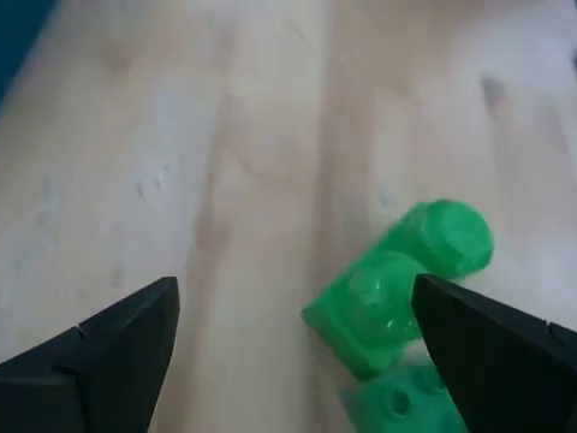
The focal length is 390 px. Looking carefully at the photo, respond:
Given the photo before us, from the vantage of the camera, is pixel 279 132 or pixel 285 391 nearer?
pixel 285 391

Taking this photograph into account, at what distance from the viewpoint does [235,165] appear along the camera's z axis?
6.43 inches

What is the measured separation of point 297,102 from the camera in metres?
0.19

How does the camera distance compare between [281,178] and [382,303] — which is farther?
[281,178]

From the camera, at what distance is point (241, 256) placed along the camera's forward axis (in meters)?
0.15

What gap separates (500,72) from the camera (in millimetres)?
236

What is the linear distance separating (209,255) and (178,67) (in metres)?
0.10

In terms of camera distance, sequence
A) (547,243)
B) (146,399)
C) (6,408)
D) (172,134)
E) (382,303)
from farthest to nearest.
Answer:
(547,243) > (172,134) > (382,303) > (146,399) > (6,408)

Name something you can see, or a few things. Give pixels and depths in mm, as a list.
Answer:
- round-topped brick (397, 286): 124 mm

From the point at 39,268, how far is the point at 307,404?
0.10m

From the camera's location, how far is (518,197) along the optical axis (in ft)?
0.64

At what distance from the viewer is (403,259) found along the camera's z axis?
5.18 inches

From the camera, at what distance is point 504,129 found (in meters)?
0.21

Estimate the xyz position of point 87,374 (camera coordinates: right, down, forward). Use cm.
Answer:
(-3.2, 2.5, 5.8)

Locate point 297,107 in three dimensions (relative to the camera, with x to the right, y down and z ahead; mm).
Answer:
(4, -52, 186)

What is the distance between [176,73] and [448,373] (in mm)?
161

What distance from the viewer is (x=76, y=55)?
6.64 inches
